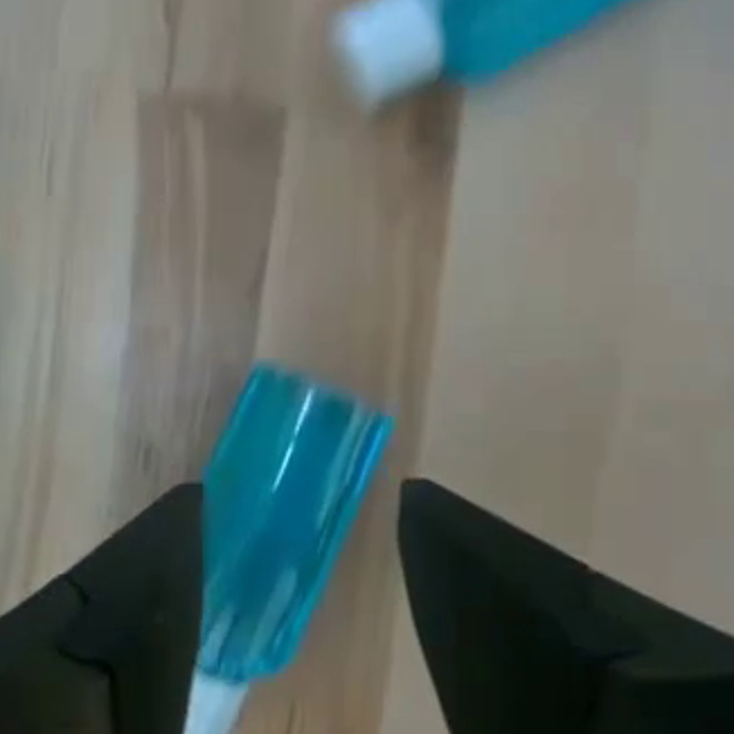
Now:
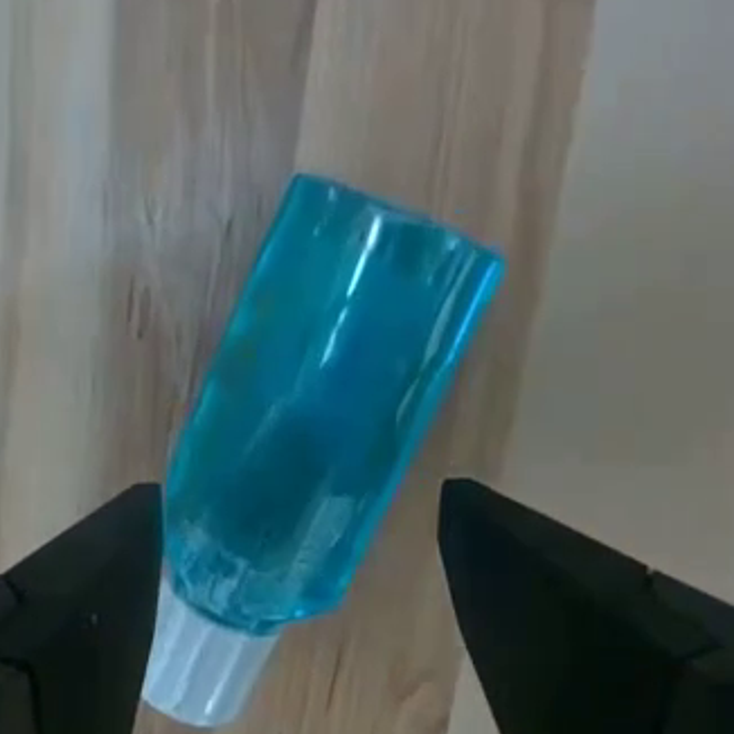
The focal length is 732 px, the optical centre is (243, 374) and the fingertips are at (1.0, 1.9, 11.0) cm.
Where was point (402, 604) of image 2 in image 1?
[333, 677]
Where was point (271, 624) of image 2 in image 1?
[241, 678]
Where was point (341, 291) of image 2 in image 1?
[286, 442]
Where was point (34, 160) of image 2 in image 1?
[72, 353]
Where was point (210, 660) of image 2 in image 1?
[199, 705]
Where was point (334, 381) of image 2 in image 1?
[282, 502]
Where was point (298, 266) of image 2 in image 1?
[259, 425]
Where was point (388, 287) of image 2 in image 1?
[317, 438]
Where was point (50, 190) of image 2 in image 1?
[82, 373]
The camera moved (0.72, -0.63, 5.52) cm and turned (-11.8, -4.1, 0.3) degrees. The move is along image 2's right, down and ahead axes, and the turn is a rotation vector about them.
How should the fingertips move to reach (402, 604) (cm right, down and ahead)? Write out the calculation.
In image 1: (333, 677)
Lens distortion: small
With the camera's turn undone = (333, 677) rotated by (11.8, 4.1, -0.3) degrees = (381, 514)
Disparity in y = 514 - 604 = -90 px
Pixels from centre = 514 - 374 = 140 px
Depth = (focal length × move down - pixels from centre × move ahead) / disparity = (732 × (-0.63) - 140 × 5.52) / (-90) = (-461.16 - 772.8) / (-90) = -1233.96 / (-90) = 13.7 cm
Right of the camera = (x - centre x) × depth / focal length = (402 - 243) × 13.7 / 732 = 3.0 cm
Down from the camera = (y - centre y) × depth / focal length = (604 - 374) × 13.7 / 732 = 4.3 cm
Offset = (right, down, depth) - fingertips = (3.0, 4.3, 13.7) - (1.0, 1.9, 11.0) = (2.0, 2.4, 2.7) cm
Is that point where the fingertips would close? no
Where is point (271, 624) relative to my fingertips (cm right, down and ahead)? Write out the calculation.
In image 1: (241, 678)
Lens distortion: small
With the camera's turn undone = (241, 678) rotated by (11.8, 4.1, -0.3) degrees = (293, 513)
Disparity in y = 513 - 624 = -111 px
Pixels from centre = 513 - 374 = 139 px
Depth = (focal length × move down - pixels from centre × move ahead) / disparity = (732 × (-0.63) - 139 × 5.52) / (-111) = (-461.16 - 767.28) / (-111) = -1228.44 / (-111) = 11.1 cm
Right of the camera = (x - centre x) × depth / focal length = (271 - 243) × 11.1 / 732 = 0.4 cm
Down from the camera = (y - centre y) × depth / focal length = (624 - 374) × 11.1 / 732 = 3.8 cm
Offset = (right, down, depth) - fingertips = (0.4, 3.8, 11.1) - (1.0, 1.9, 11.0) = (-0.6, 1.9, 0.1) cm
Is that point where the fingertips would close? no
